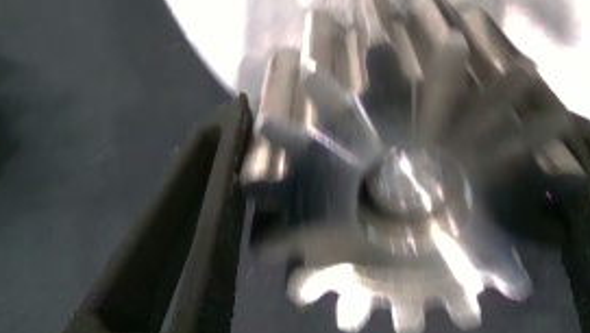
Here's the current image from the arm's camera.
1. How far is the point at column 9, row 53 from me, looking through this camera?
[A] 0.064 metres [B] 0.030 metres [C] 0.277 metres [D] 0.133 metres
[D] 0.133 metres
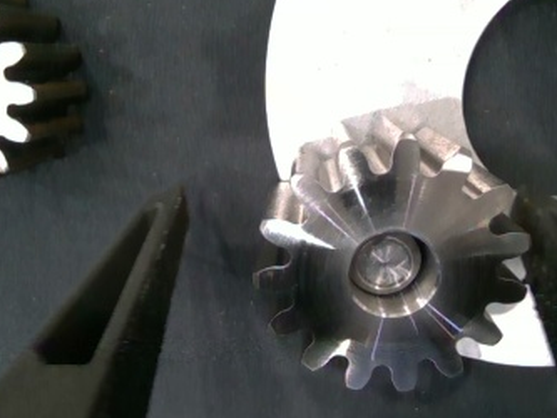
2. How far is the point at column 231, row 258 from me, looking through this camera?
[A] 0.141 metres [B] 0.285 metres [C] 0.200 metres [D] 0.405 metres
[A] 0.141 metres
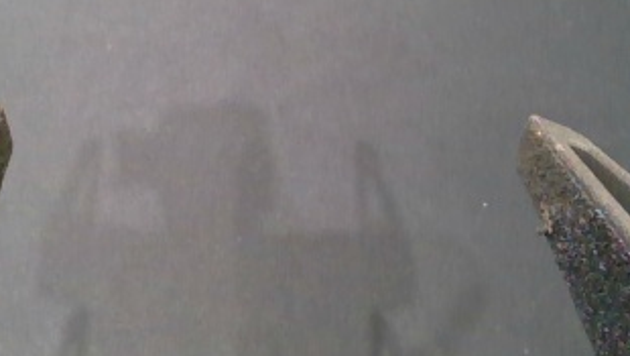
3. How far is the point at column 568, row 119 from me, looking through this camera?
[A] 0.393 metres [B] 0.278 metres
[B] 0.278 metres
